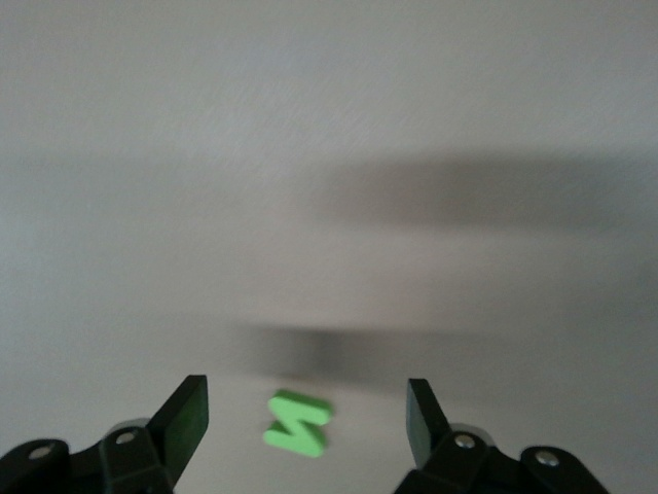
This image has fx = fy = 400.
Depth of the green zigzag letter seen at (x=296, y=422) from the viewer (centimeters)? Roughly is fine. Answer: Around 21 centimeters.
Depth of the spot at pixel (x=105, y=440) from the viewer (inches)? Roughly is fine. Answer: Around 4 inches.
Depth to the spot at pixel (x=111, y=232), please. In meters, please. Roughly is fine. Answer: Around 0.21 meters.
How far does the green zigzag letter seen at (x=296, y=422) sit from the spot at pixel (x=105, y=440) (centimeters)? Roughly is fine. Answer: Around 12 centimeters.
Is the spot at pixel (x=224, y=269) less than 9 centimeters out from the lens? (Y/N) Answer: N.
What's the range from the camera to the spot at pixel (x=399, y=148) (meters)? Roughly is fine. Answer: Around 0.18 meters.
